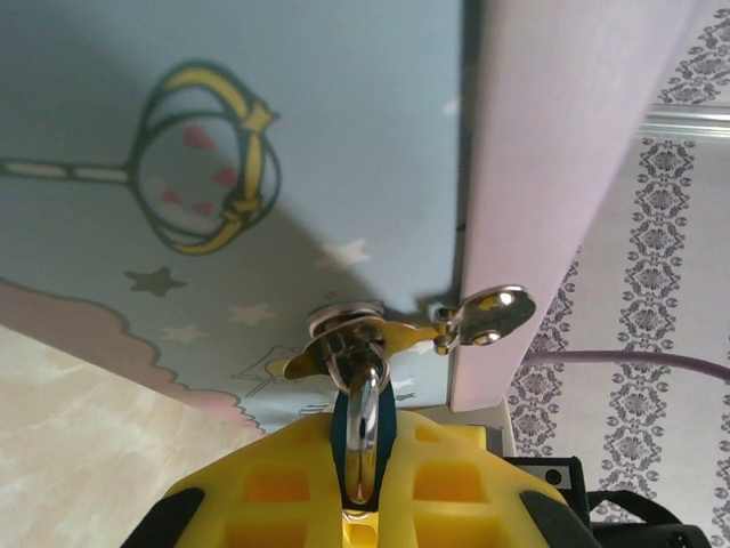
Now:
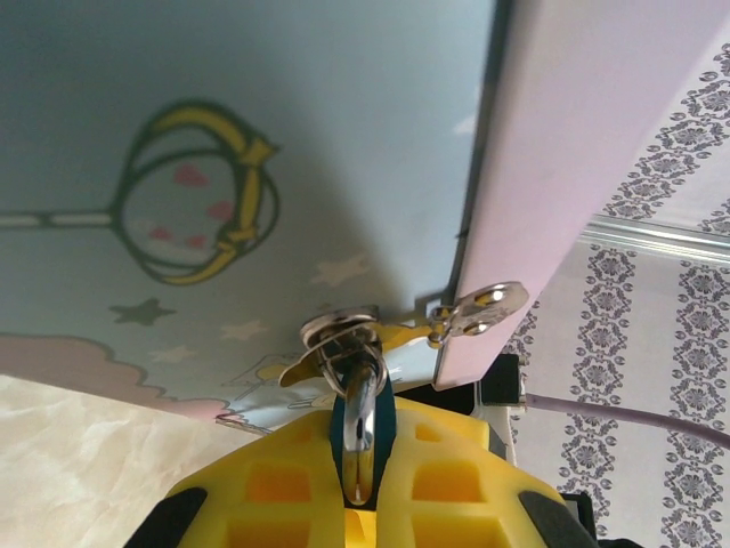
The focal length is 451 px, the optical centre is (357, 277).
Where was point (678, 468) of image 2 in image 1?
out of view
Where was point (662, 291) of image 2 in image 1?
[724, 182]
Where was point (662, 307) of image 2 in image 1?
[724, 201]
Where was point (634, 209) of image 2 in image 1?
[694, 92]
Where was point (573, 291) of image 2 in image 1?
[623, 193]
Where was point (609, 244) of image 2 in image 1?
[664, 136]
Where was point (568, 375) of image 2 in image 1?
[620, 281]
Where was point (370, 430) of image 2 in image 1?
moved
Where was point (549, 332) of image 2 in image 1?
[597, 239]
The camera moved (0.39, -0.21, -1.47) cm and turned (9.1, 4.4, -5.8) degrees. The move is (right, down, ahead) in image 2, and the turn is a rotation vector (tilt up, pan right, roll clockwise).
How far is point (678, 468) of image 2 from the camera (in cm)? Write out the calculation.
In image 1: out of view, so can't triangulate
Depth ≈ 62.0 cm
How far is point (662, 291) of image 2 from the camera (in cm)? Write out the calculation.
In image 1: (724, 182)
Lens distortion: small
Without the rotation = (724, 182) rotated by (-9.1, -4.4, 5.8) degrees = (669, 291)
Shift in x = 669 - 662 = 7 px, too small to triangulate
Depth ≈ 70.1 cm
